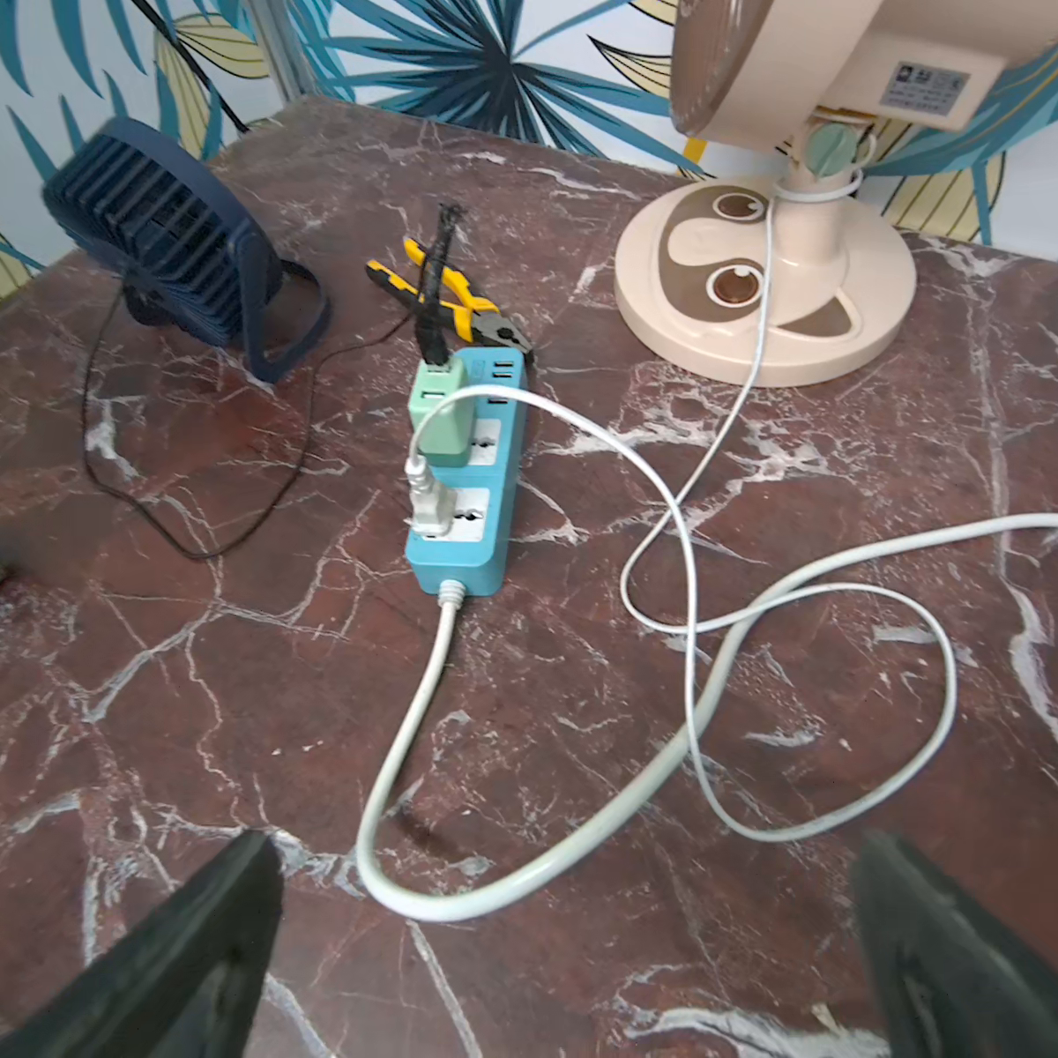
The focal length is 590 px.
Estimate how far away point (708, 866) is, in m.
0.261
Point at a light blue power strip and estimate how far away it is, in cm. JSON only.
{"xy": [464, 556], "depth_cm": 31.7}
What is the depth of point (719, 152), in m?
0.556
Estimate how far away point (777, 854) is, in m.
0.262
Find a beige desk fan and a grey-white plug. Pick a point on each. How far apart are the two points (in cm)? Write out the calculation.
Beige desk fan: at (799, 71), depth ≈ 26.0 cm
Grey-white plug: at (434, 497), depth ≈ 31.3 cm
Gap across the image ≈ 24.3 cm
Depth gap = 31.3 - 26.0 = 5.3 cm
Total distance = √(gap across the image² + depth gap²) = √(24.3² + 5.3²) = 24.9 cm
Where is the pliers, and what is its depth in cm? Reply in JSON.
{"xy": [475, 317], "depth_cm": 44.3}
